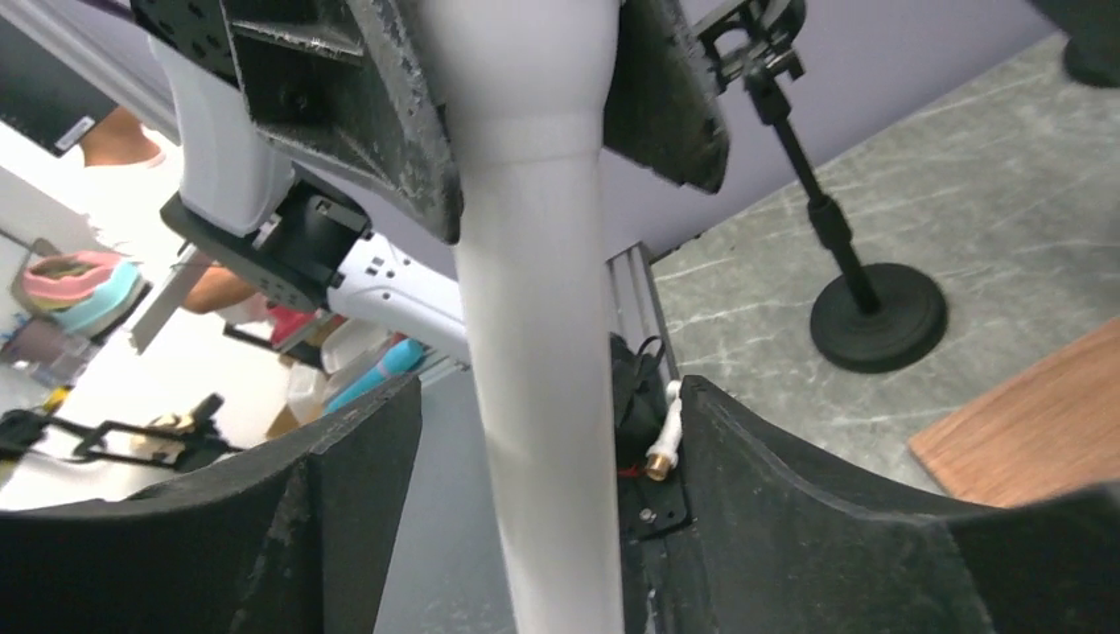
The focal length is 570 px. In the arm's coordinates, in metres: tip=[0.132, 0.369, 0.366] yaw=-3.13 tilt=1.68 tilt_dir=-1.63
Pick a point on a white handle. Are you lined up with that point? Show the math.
White handle: at (540, 330)
Going straight down, the gripper lands at: (548, 386)
Error right in the picture ≈ 0.015 m
Error up in the picture ≈ -0.008 m (measured in the arm's xy plane; from this camera angle, the point appears above the landing spot)
Picture right, in the arm's axes = (cos(yaw), sin(yaw)) = (cos(-3.13), sin(-3.13)) = (-1.000, -0.012)
Picture up, in the arm's axes = (-sin(yaw), cos(yaw)) = (0.012, -1.000)
Move = error right * picture right + error up * picture up = 0.015 * (-1.000, -0.012) + (-0.008) * (0.012, -1.000) = (-0.015, 0.008) m
Target = tip + move = (0.132, 0.369) + (-0.015, 0.008) = (0.117, 0.377) m
Distance to move = sqrt((-0.015)^2 + 0.008^2) = 0.017 m
Lined up (within 0.02 m)? 0.017 < 0.02, so yes
